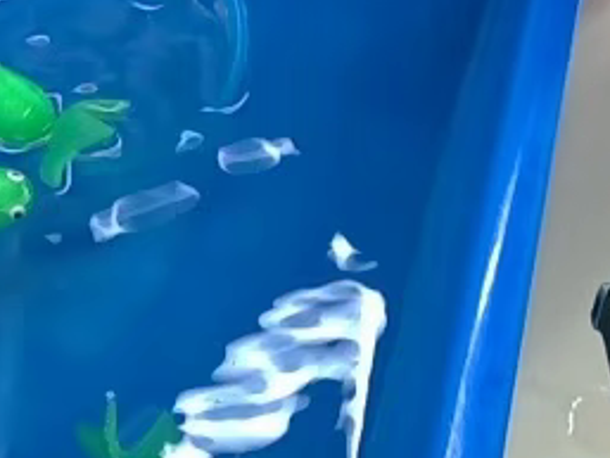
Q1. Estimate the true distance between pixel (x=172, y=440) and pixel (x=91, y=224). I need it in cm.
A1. 5.4

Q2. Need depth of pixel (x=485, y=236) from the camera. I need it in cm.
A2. 14.5

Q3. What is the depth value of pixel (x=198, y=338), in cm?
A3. 18.4

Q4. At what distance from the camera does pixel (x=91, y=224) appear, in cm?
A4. 19.9

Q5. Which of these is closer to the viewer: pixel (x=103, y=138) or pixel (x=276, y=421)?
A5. pixel (x=276, y=421)

